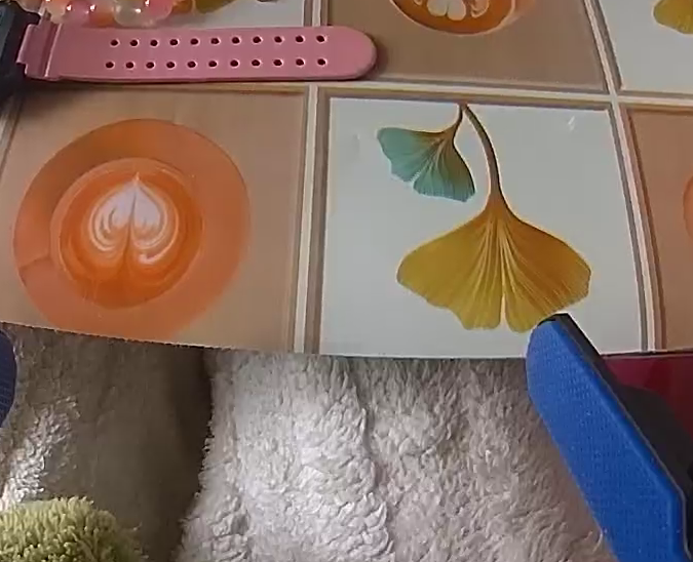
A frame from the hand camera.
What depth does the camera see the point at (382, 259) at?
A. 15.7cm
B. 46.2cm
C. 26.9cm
A
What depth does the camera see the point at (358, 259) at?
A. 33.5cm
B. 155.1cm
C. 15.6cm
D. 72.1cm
C
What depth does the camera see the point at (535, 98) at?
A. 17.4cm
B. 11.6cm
A
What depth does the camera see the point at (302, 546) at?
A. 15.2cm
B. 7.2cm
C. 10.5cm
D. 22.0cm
A
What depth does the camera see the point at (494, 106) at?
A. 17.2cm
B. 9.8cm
A
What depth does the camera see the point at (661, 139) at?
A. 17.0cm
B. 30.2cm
A
